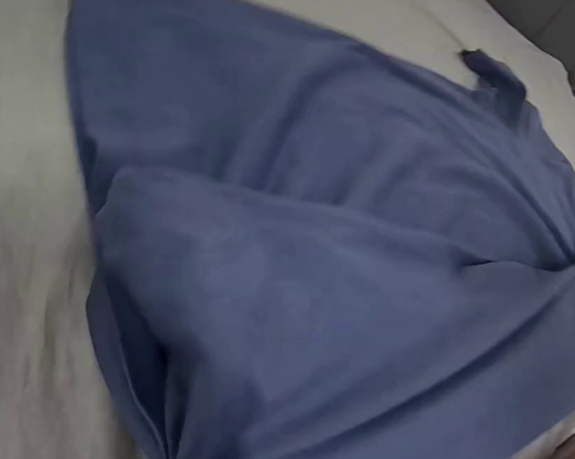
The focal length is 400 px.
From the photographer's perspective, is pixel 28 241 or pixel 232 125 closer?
pixel 28 241

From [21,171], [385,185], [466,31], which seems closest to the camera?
[21,171]

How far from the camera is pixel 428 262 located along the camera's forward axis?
0.813ft

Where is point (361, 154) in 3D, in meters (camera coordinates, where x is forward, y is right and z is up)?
(0.252, 0.048, 0.048)

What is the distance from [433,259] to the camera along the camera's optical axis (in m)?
0.251

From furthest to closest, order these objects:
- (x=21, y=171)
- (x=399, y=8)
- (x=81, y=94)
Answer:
1. (x=399, y=8)
2. (x=81, y=94)
3. (x=21, y=171)

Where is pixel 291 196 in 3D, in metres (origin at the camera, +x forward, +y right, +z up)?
(0.209, 0.002, 0.017)

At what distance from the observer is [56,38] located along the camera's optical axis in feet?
0.599

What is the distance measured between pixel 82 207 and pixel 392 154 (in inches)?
7.84

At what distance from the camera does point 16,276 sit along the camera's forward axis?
11.6 cm

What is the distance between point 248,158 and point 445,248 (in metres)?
0.144

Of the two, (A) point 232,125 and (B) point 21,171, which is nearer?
(B) point 21,171

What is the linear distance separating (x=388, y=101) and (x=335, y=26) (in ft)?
0.343

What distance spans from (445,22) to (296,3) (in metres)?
0.383

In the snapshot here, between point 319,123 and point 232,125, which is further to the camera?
point 319,123

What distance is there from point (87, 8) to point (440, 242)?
26.7cm

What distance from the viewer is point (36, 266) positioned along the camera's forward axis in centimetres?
12.2

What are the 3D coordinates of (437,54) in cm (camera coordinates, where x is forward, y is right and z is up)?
(45.8, 19.4, 21.7)

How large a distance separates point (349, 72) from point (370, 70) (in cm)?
2.7

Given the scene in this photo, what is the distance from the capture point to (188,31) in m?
0.231

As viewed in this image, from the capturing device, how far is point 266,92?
0.772 feet

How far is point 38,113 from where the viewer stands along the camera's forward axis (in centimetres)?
15.3

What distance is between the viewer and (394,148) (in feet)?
0.889
